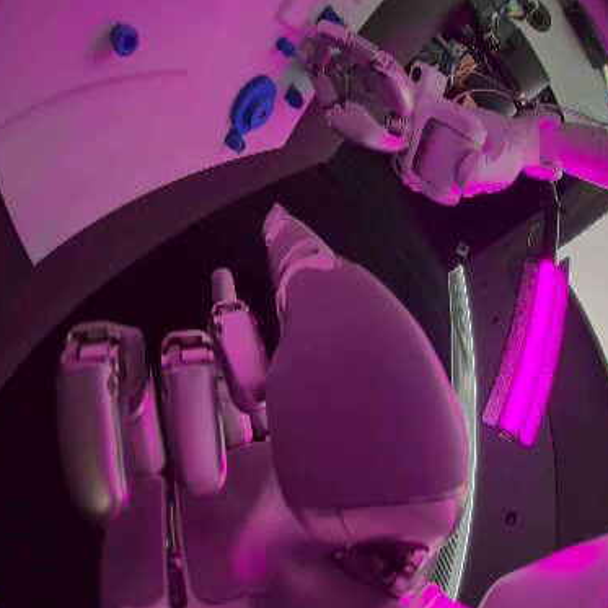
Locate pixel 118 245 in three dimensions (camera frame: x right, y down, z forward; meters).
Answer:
(-0.221, -0.059, 0.202)

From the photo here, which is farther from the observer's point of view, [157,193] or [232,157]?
[232,157]

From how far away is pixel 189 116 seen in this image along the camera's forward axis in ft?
0.521

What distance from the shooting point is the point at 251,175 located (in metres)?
0.390

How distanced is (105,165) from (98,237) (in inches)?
3.17

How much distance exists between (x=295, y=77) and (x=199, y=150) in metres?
0.149

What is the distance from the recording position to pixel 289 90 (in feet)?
0.800

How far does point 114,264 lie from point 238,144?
20.3 centimetres

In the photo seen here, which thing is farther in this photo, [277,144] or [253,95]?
[277,144]

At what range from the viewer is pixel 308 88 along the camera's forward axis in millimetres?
276

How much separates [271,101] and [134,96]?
6.21 inches

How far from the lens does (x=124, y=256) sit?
0.747 ft

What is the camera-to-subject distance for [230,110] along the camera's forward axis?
19.7 centimetres

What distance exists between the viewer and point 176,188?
0.232 metres

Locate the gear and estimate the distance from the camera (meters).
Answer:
(251,101), 0.195 meters

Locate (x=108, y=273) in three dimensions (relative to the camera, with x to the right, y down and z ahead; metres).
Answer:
(-0.252, -0.034, 0.213)

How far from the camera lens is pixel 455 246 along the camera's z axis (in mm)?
2069

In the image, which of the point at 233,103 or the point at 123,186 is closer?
the point at 123,186

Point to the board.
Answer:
(96, 67)
